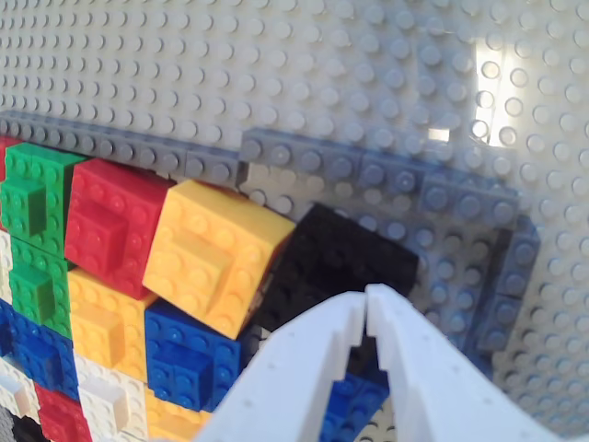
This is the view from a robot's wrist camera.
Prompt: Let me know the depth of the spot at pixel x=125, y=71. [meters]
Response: 0.144 m

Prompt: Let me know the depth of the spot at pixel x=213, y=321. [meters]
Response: 0.131 m

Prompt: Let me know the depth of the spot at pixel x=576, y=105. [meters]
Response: 0.116 m

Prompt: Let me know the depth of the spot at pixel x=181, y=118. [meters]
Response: 0.144 m

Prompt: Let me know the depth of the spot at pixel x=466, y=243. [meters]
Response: 0.134 m

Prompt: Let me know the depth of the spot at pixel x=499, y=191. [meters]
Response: 0.112 m

